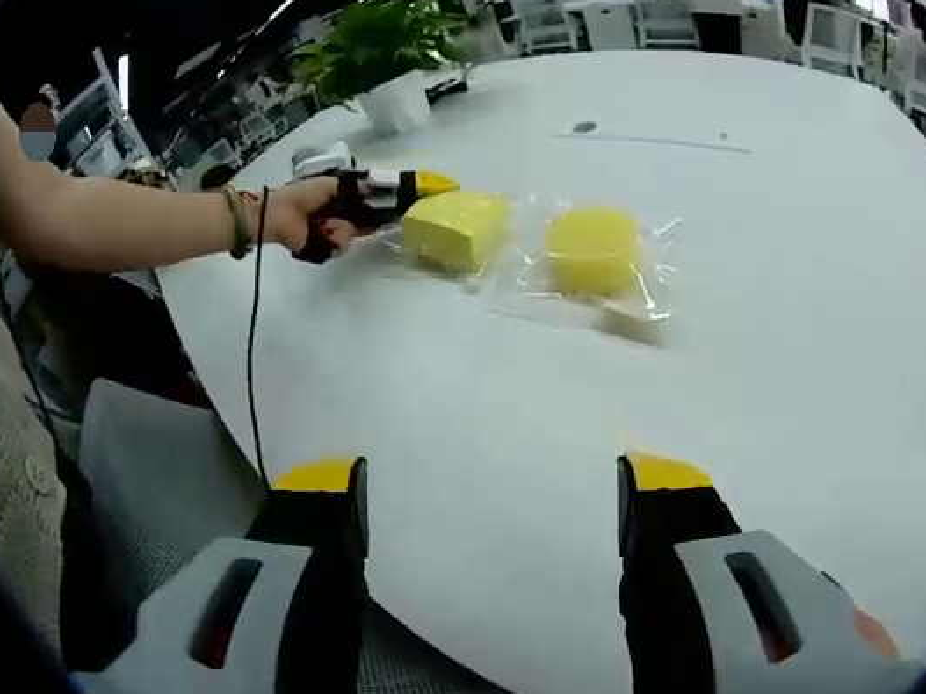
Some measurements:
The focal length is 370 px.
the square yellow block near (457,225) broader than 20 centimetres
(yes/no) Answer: no
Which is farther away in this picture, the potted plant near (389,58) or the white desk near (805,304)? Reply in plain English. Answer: It's the potted plant.
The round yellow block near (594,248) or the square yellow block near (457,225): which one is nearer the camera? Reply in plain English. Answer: Looks like the round yellow block.
